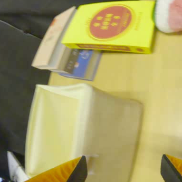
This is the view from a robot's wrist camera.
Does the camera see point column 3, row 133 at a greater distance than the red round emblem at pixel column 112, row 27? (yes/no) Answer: yes
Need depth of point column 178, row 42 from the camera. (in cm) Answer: 29.9cm
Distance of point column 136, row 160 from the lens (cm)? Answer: 28.4cm
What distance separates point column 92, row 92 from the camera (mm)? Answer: 211mm
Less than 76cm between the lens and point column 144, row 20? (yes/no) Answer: yes
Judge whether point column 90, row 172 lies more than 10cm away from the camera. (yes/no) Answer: yes
